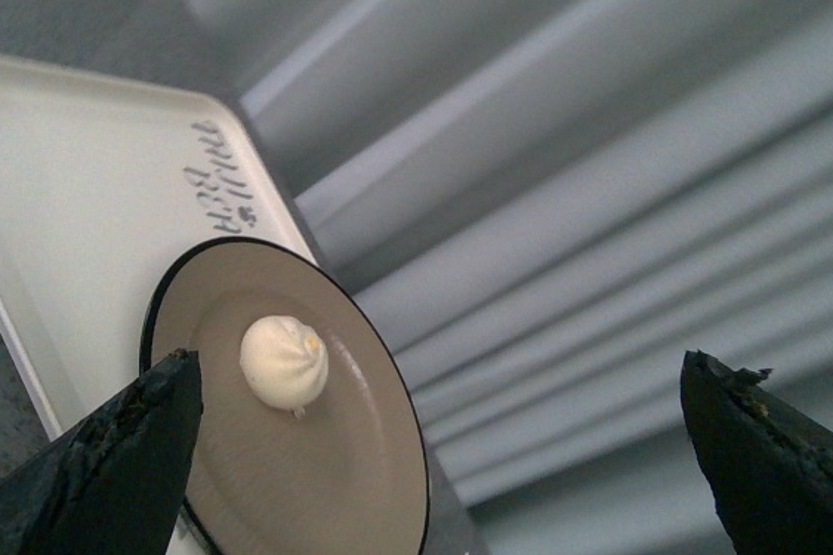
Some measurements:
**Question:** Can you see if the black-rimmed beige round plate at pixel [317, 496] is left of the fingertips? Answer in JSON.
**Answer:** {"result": true}

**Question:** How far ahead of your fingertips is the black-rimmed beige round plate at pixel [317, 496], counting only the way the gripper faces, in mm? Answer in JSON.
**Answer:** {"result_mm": 137}

